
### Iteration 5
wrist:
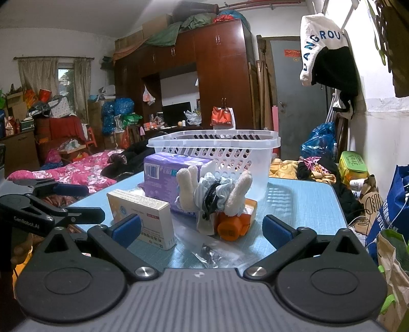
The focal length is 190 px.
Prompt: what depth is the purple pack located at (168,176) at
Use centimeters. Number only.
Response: 31.8

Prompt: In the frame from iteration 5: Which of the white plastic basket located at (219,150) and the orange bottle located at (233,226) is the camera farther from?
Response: white plastic basket


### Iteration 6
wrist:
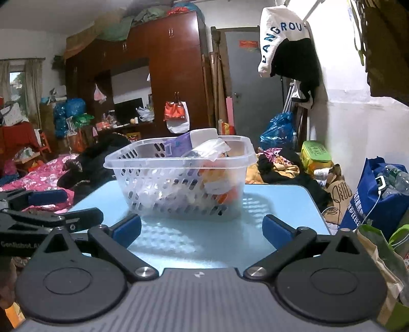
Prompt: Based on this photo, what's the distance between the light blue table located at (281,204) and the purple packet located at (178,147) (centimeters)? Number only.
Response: 24.5

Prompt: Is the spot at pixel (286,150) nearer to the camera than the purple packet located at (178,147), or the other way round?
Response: purple packet located at (178,147)

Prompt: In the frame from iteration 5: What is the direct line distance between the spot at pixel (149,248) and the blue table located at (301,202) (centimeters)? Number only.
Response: 30.0

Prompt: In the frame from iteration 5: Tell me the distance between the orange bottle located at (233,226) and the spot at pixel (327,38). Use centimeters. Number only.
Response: 149.9

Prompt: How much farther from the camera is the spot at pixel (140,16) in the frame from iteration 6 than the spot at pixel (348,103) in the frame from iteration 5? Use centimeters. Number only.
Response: 101.0

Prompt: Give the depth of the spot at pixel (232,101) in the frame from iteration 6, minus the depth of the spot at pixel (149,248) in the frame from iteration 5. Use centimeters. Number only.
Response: 231.5

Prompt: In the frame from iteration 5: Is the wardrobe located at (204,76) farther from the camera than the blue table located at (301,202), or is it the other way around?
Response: wardrobe

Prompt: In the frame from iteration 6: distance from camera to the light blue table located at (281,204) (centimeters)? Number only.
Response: 37.7

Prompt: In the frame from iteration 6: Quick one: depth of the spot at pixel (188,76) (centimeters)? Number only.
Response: 228.6

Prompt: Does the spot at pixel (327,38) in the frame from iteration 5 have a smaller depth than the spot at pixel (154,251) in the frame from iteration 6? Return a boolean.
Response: false

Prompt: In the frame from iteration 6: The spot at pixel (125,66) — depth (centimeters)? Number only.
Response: 248.7

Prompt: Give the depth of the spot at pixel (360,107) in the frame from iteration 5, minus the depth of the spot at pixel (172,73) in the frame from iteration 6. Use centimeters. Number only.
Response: -138.3

